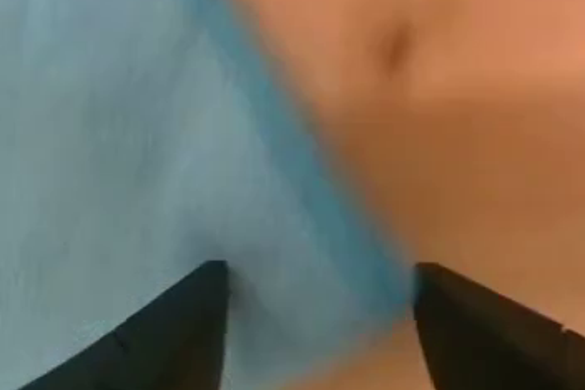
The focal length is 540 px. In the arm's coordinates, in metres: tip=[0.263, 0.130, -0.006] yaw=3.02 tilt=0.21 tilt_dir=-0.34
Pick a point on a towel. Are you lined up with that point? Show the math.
Towel: at (37, 143)
Spot straight below the gripper: (339, 279)
Error right in the picture ≈ -0.069 m
Error up in the picture ≈ 0.026 m
Picture right, in the arm's axes = (cos(yaw), sin(yaw)) = (cos(3.02), sin(3.02)) = (-0.993, 0.121)
Picture up, in the arm's axes = (-sin(yaw), cos(yaw)) = (-0.121, -0.993)
Move = error right * picture right + error up * picture up = -0.069 * (-0.993, 0.121) + 0.026 * (-0.121, -0.993) = (0.065, -0.034) m
Goal = tip + move = (0.263, 0.130) + (0.065, -0.034) = (0.328, 0.096) m
Length of the move = sqrt(0.065^2 + (-0.034)^2) = 0.073 m
Lined up (within 0.02 m)? 0.073 >= 0.02, so no
